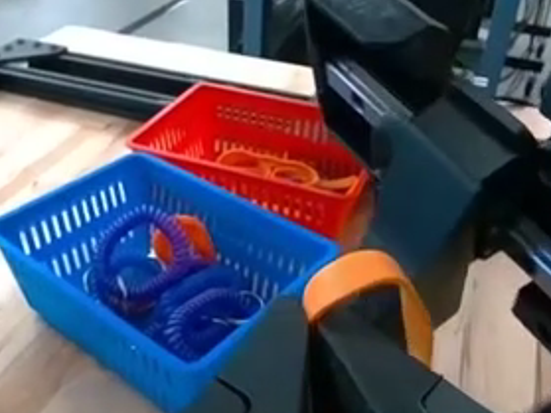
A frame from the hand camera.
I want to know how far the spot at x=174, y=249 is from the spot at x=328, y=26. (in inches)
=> Approximately 7.8 in.
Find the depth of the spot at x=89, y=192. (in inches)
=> Approximately 14.7 in.
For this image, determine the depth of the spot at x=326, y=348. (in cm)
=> Approximately 8.7 cm.
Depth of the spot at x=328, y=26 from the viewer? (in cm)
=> Approximately 16.0 cm.
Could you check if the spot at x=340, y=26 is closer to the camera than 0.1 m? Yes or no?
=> No.
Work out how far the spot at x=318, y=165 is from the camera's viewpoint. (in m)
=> Approximately 0.480 m.
